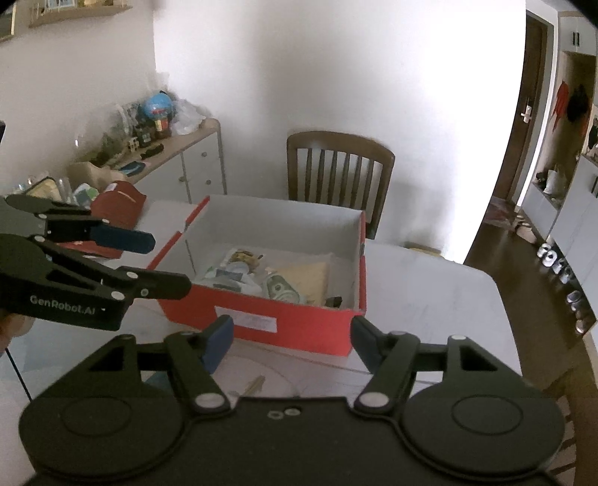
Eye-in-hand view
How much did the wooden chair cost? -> Can't tell from the photo.
Measure how far the spot at pixel (220,68) and the table located at (430,295) are from each other. In metres, please. Number only. -> 1.144
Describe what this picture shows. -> An open red box with a pale interior holds some packaged items on a light-colored table, with a wooden chair behind it and black gripper parts in the foreground.
Estimate depth: the table located at (430,295). In metres, please. Number only. -> 0.428
Find which of the red box located at (284,322) and the spot at pixel (388,133) lies farther from the camera. -> spot at pixel (388,133)
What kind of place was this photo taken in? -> A room inside a home.
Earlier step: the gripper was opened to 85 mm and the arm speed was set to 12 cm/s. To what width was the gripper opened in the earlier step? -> The gripper was opened to 85 mm.
